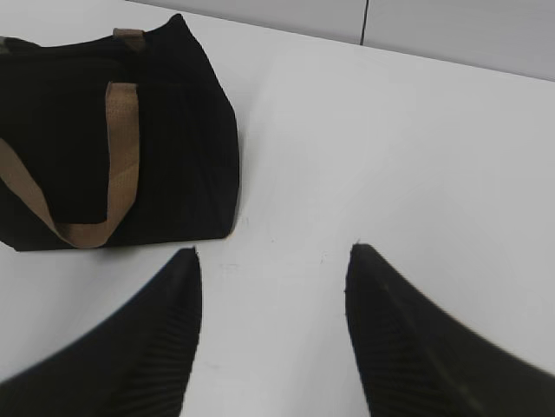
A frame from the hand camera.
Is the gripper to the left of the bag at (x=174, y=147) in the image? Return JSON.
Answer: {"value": false}
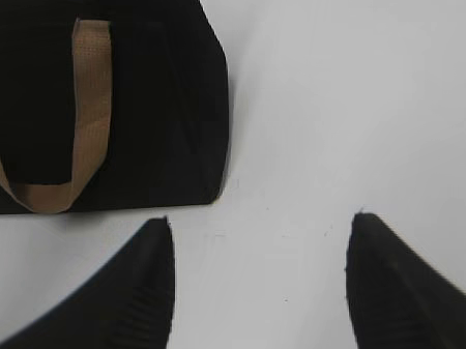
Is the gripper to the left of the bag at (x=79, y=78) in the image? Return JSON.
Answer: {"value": false}
